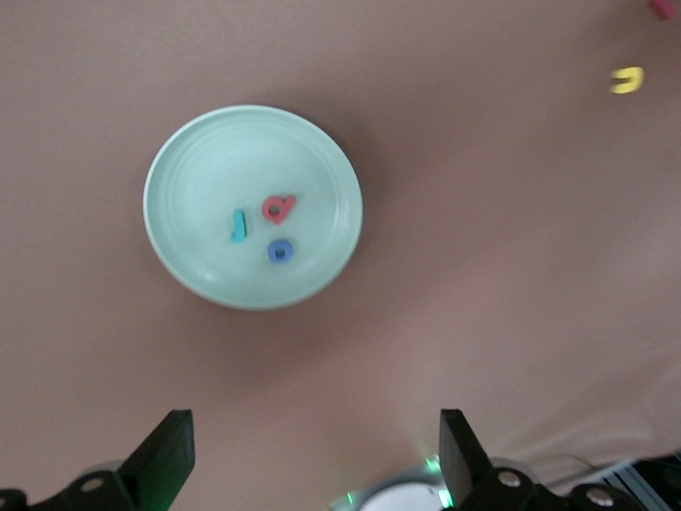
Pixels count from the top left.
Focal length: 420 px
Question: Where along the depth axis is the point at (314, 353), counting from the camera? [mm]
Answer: 497 mm

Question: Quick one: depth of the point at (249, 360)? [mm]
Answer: 486 mm

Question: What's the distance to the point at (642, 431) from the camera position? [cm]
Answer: 67.6 cm

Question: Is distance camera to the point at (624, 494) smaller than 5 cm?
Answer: No

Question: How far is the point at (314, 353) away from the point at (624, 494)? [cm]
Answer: 42.0 cm

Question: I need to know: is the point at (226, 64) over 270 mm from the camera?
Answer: Yes

